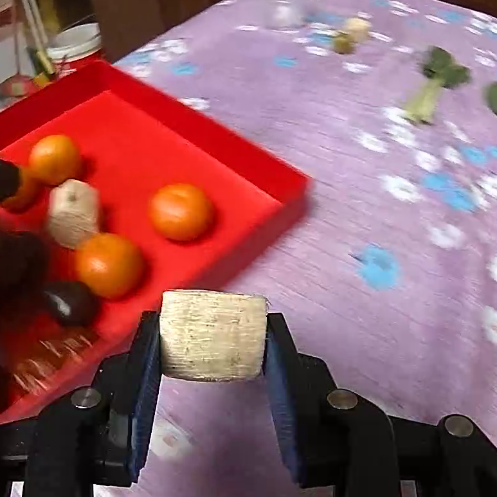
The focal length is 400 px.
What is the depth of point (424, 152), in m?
0.262
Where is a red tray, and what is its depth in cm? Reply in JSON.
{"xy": [141, 141], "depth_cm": 29.6}
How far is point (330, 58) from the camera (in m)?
0.372
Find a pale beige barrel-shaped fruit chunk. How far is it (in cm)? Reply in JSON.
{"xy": [212, 332], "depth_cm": 10.6}
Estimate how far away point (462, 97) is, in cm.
30.5
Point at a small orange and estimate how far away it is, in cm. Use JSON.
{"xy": [108, 263], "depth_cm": 19.5}
